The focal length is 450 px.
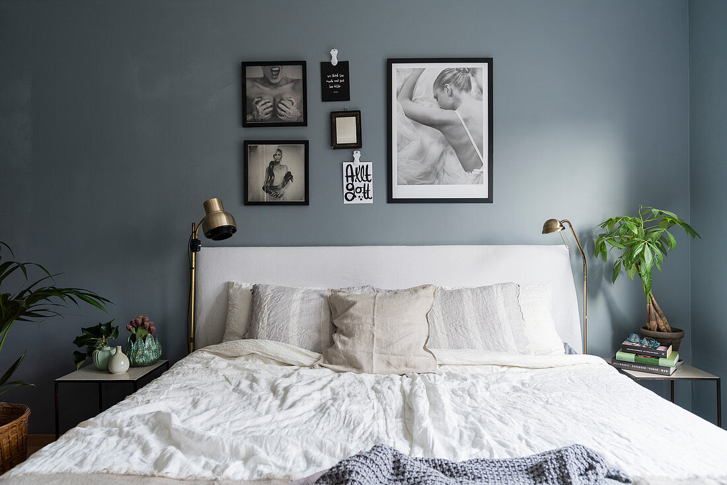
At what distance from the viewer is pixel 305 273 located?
265 cm

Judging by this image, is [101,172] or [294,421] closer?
[294,421]

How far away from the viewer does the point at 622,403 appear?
1.63m

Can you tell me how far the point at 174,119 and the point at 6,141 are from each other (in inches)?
40.9

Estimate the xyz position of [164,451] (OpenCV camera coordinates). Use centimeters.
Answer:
(-53, 56, 120)

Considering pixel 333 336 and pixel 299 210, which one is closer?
pixel 333 336

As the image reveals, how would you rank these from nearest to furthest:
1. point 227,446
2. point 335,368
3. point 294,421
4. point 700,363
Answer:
1. point 227,446
2. point 294,421
3. point 335,368
4. point 700,363

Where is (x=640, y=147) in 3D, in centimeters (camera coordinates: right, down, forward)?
(168, -58, 273)

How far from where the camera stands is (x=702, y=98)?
8.57 ft

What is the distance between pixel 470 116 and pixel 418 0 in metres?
0.77

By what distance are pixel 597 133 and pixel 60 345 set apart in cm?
353

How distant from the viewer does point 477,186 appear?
272 cm

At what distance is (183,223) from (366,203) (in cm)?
113

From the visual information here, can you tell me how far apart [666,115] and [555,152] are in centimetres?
70

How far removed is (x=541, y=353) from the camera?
2.25m

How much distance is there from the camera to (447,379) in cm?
192

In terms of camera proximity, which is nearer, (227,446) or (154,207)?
(227,446)

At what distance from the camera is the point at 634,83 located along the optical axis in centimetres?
272

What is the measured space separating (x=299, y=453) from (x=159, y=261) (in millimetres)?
1932

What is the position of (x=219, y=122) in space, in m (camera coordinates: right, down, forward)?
(-0.88, -0.73, 2.75)

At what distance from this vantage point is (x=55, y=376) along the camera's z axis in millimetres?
2742

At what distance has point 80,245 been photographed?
275 cm

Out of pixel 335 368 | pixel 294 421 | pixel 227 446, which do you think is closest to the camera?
pixel 227 446
